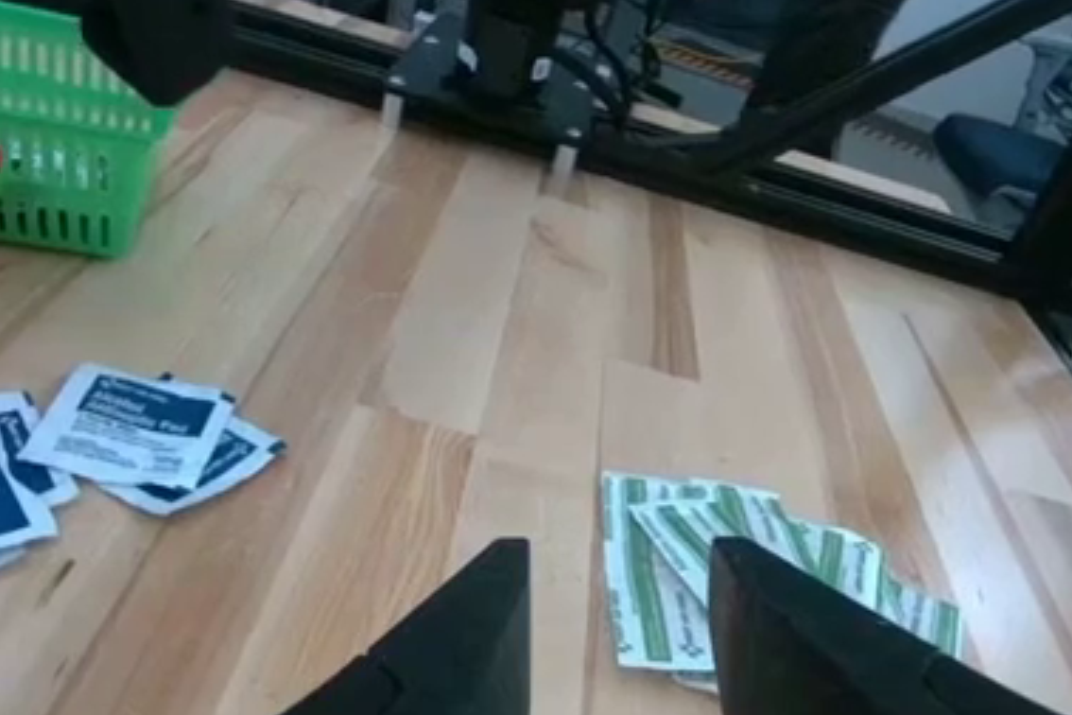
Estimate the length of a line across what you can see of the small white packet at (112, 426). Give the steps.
Real span ≈ 5.0 cm
Opposite edges: (46, 413), (213, 446)
Apparent span = √((213 - 46)² + (446 - 413)²) = 170 px
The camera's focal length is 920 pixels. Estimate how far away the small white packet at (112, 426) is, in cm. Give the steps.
Depth = focal length · real span / apparent span = 920 · 5.0 / 170 = 27.1 cm
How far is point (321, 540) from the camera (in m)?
0.263
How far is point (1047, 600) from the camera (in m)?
0.333
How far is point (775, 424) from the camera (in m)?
0.383
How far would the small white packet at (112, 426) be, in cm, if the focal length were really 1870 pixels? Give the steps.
Depth = focal length · real span / apparent span = 1870 · 5.0 / 170 = 55.0 cm
